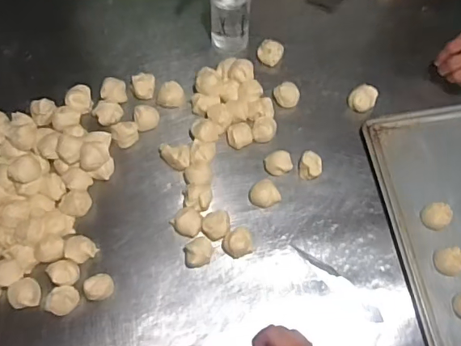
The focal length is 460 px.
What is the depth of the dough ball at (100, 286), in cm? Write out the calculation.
Endpoints: (82, 287), (114, 287)
Actual size ≈ 4.8 cm
Size in the image = 114 - 82 = 32 px
Depth = focal length * actual size / size in the image = 460 * 4.8 / 32 = 69.0 cm
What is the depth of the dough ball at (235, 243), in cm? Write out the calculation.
Endpoints: (237, 227), (237, 259)
Actual size ≈ 5.0 cm
Size in the image = 259 - 227 = 32 px
Depth = focal length * actual size / size in the image = 460 * 5.0 / 32 = 71.9 cm
